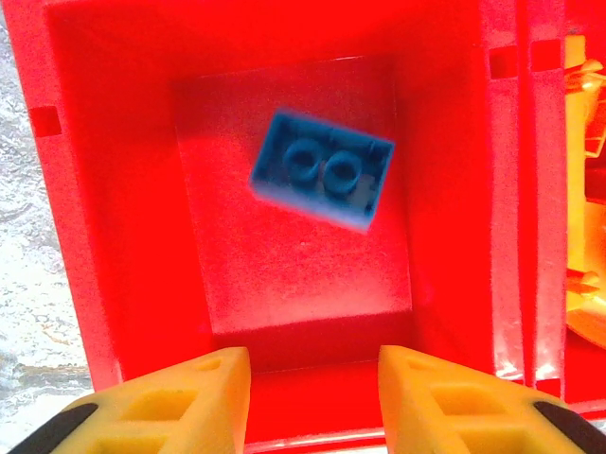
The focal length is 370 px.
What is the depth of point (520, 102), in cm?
9.0
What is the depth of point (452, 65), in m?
0.103
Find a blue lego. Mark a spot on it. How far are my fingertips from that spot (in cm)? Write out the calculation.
Where the fingertips would meet: pixel (312, 367), depth ≈ 9.3 cm
Blue lego: pixel (320, 167), depth ≈ 14.5 cm
Ahead = object depth - fingertip depth = 14.5 - 9.3 = 5.2 cm
Right of the fingertips ≈ 0.4 cm
Down from the fingertips ≈ -5.8 cm
Straight-line distance = sqrt(ahead^2 + right^2 + down^2) = sqrt(5.2^2 + 0.4^2 + (-5.8)^2) = 7.8 cm
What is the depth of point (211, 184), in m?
0.167
